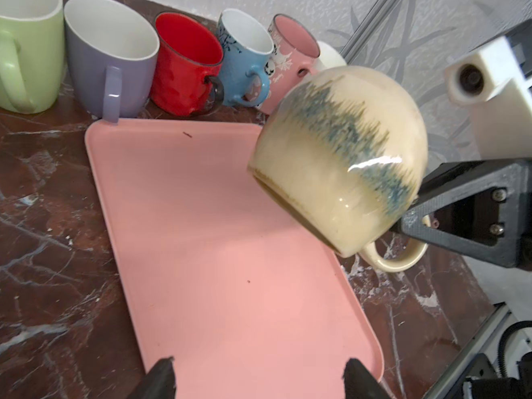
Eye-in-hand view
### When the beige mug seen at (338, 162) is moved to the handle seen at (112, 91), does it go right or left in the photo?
Left

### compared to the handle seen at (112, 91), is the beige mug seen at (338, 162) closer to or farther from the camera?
Closer

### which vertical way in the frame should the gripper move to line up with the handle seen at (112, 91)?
Up

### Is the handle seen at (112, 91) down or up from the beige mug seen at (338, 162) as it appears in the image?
Up

